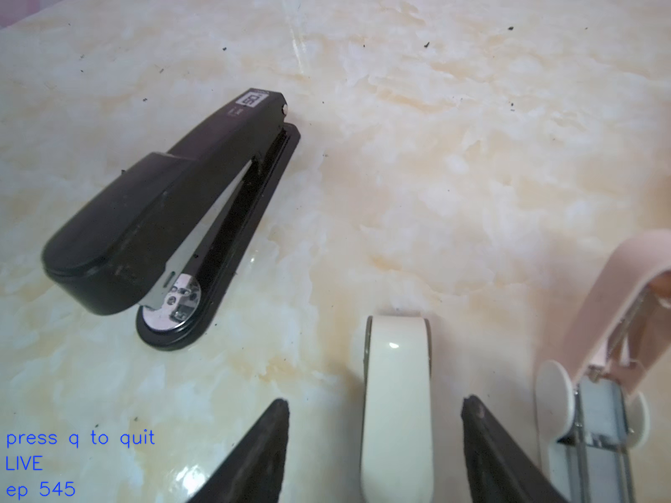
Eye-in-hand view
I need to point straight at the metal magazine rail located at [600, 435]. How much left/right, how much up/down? right 83 mm, down 14 mm
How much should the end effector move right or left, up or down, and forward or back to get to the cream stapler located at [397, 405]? right 9 mm, up 4 mm, back 0 mm
